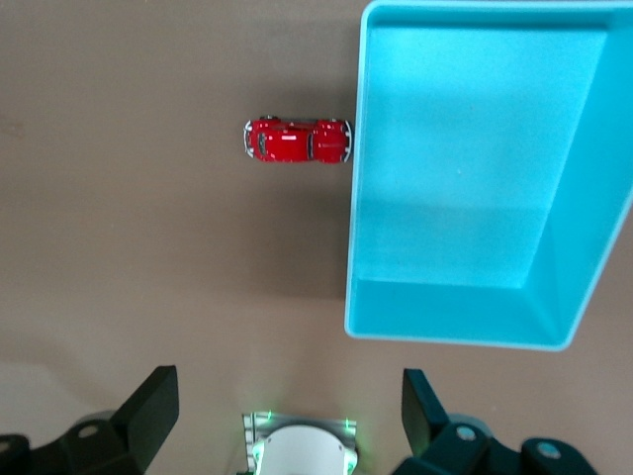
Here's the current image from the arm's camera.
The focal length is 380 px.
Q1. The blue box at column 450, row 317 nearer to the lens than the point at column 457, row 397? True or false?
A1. true

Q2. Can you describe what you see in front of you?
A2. A small red toy car sits beside an empty light blue plastic bin on a plain brownish surface, with my dark gripper fingers at the bottom of the view.

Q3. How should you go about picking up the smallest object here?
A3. Grip it gently across its sides from above, taking care not to bump the wall next to it.

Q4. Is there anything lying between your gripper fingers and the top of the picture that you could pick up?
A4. Yes, there is.

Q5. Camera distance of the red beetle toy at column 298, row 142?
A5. around 39.2 centimetres

